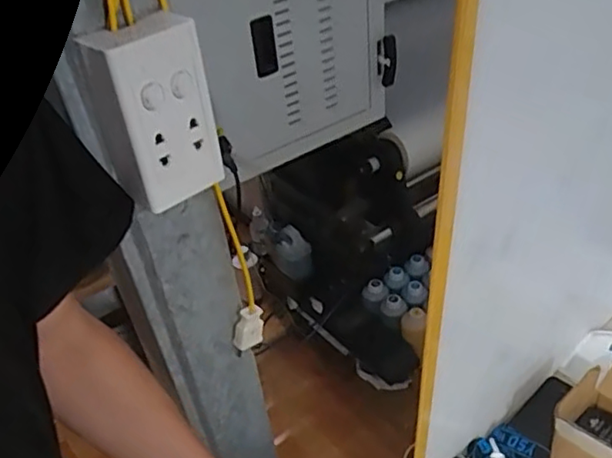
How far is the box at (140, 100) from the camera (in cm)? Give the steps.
Opposite edges: (132, 24), (179, 203)
True size ≈ 13.2 cm
Size in pixels = √((179 − 132)² + (203 − 24)²) = 185 px
Focal length ≈ 610 px
Depth = focal length × true size / size in pixels = 610 × 13.2 / 185 = 43.5 cm
